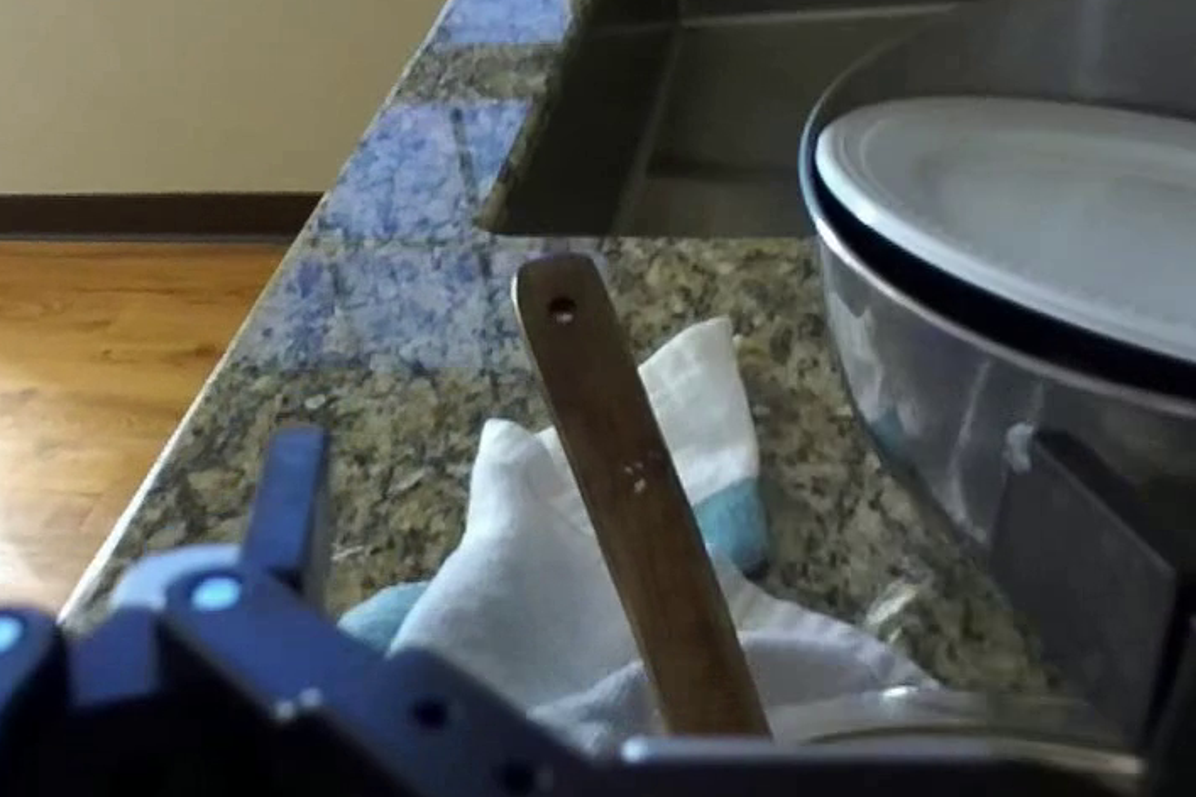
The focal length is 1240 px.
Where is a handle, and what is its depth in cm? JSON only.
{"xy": [564, 307], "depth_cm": 31.1}
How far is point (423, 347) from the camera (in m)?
0.50
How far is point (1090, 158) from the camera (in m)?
0.35
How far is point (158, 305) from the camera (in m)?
2.31
